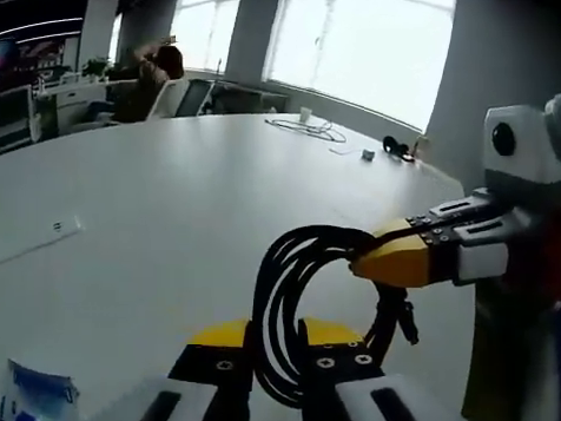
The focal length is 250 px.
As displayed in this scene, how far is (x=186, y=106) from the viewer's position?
1260 mm

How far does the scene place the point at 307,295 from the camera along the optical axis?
31.1cm

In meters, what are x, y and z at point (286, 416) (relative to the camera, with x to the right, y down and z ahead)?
(0.007, 0.189, 0.170)

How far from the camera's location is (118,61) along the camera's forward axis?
14.143 ft

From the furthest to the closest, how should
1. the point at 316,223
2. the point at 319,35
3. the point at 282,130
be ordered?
the point at 319,35 > the point at 282,130 > the point at 316,223

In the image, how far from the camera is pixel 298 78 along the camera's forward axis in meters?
2.257

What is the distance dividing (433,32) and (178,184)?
218.2 cm

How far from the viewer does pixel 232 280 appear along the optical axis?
0.307 meters

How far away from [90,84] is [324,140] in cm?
282.0

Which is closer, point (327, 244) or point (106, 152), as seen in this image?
point (327, 244)

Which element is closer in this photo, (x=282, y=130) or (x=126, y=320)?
(x=126, y=320)

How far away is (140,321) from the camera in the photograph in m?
0.218

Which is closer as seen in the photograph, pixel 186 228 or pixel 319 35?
pixel 186 228

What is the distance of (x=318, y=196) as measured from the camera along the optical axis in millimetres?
575

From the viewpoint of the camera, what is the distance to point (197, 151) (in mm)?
660

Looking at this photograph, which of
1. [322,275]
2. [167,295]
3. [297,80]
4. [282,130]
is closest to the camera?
[167,295]

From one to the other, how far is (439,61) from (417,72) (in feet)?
0.720

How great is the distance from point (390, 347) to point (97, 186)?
0.578 meters

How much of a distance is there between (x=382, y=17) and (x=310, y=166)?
75.81 inches

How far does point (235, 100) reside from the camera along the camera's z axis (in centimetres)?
242.4

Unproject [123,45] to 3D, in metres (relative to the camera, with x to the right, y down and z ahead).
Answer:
(-3.757, -3.967, 4.071)

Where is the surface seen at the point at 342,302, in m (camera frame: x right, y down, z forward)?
(0.084, 0.124, 0.311)

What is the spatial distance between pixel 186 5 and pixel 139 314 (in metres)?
4.638
